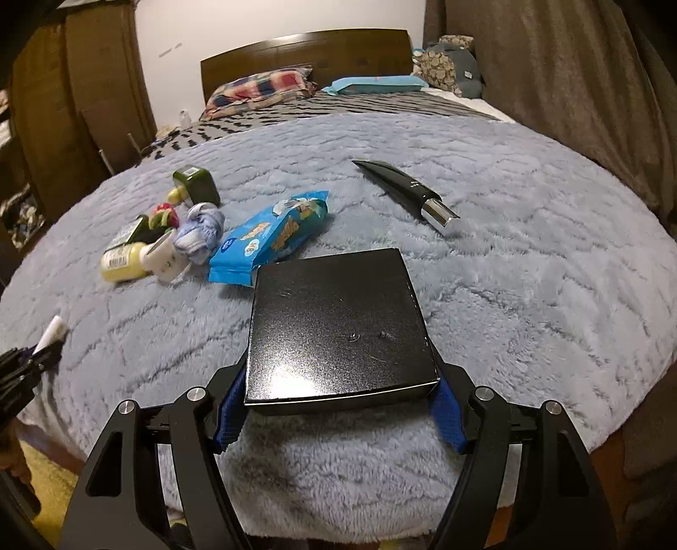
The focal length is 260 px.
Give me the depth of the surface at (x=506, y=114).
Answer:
744mm.
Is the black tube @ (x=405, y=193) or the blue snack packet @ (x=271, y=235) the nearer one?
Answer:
The blue snack packet.
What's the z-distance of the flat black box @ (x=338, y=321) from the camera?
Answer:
101mm.
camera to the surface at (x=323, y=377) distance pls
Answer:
85mm.
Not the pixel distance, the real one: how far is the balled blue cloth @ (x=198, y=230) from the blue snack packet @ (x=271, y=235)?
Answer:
52mm.
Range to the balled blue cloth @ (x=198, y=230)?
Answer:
148mm.
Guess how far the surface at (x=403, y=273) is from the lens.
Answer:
116mm.
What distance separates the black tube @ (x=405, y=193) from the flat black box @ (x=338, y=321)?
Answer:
127mm.
